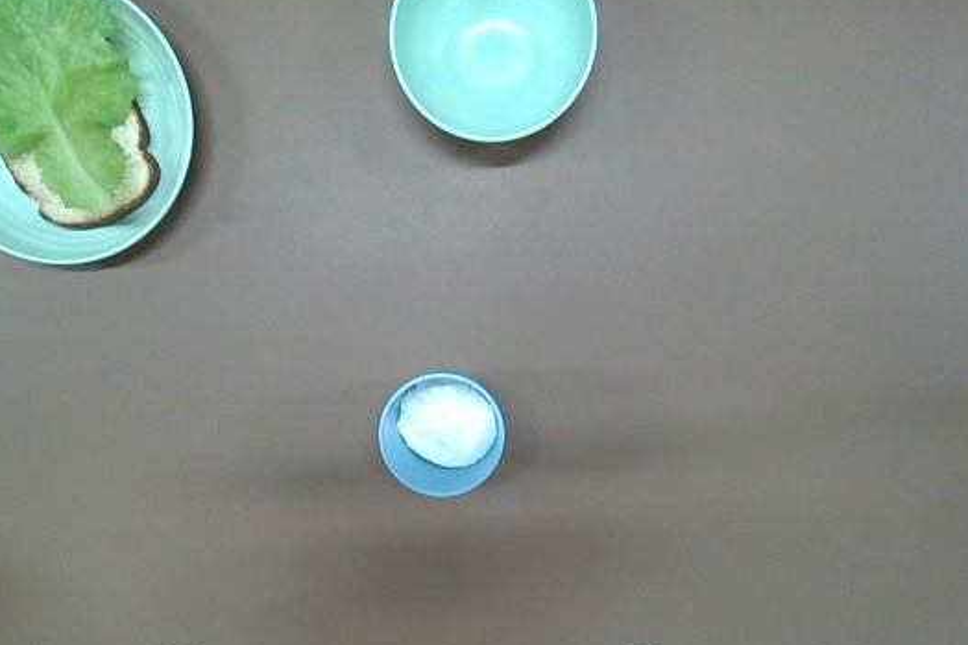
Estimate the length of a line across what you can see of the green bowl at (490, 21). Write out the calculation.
True size ≈ 13.6 cm
Opposite edges: (390, 44), (595, 44)
Size in the image = 595 - 390 = 205 px
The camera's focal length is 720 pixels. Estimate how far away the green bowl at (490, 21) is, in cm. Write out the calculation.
Distance from the camera = focal length · true size / size in the image = 720 · 13.6 / 205 = 47.8 cm
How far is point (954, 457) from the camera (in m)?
0.550
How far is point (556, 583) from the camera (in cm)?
56.9
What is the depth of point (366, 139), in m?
0.520
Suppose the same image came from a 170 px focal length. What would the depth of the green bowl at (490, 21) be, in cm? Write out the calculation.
Distance from the camera = focal length · true size / size in the image = 170 · 13.6 / 205 = 11.3 cm
